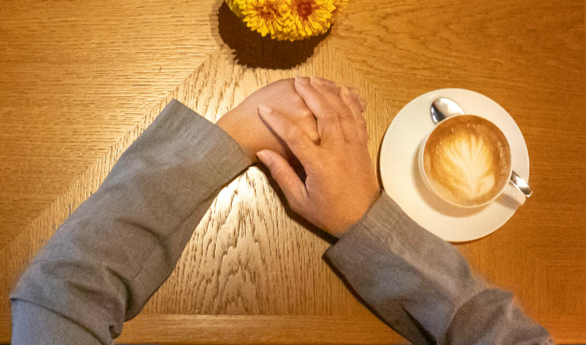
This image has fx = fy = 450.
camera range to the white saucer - 0.451 metres
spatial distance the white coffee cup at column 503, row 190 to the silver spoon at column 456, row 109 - 0.091 metres
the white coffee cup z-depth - 0.445 metres
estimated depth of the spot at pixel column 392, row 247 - 0.406 metres
